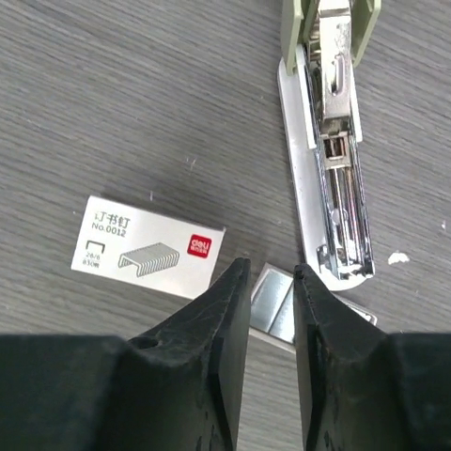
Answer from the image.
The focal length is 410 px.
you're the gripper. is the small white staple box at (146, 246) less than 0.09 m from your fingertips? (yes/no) yes
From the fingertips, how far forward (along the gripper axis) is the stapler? 0.032 m
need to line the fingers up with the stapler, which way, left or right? right
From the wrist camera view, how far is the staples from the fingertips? 0.037 m
